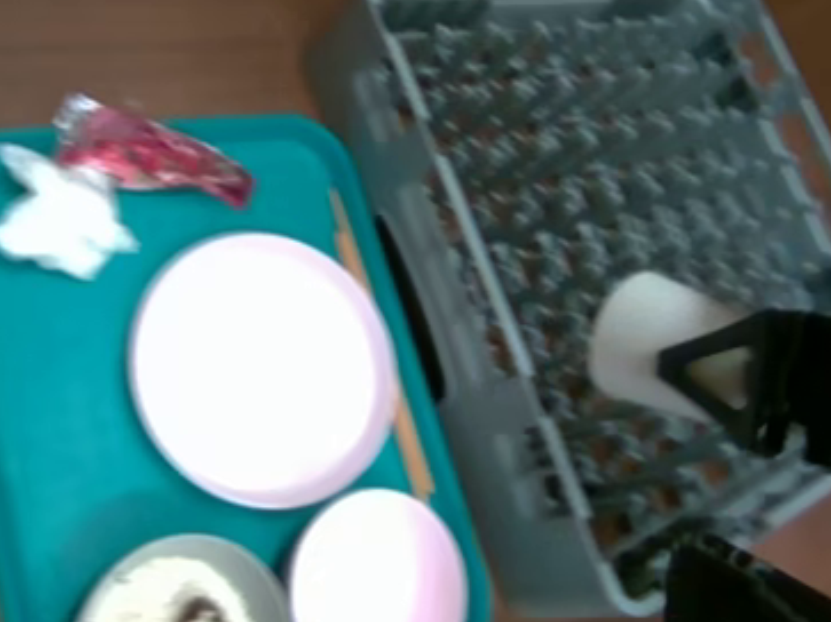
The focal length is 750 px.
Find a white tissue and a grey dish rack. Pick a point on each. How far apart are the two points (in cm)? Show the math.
White tissue: pixel (58, 229), depth ~ 45.6 cm
Grey dish rack: pixel (566, 106), depth ~ 70.0 cm
Gap in the image plane ~ 41.5 cm
Depth gap = 70.0 - 45.6 = 24.4 cm
Straight-line distance = sqrt(gap in the image plane**2 + depth gap**2) = sqrt(41.5**2 + 24.4**2) = 48.1 cm
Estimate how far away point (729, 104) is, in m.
0.80
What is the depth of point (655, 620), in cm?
59.2
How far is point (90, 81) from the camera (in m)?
0.53
